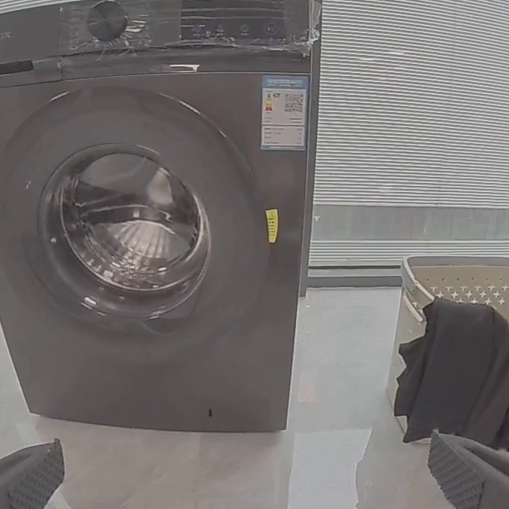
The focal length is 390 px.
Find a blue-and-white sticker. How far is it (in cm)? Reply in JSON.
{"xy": [285, 92], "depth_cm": 53.6}
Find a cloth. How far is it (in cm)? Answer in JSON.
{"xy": [481, 377], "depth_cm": 60.4}
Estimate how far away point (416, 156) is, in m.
1.346
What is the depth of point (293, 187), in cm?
58.9
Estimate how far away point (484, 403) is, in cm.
63.4
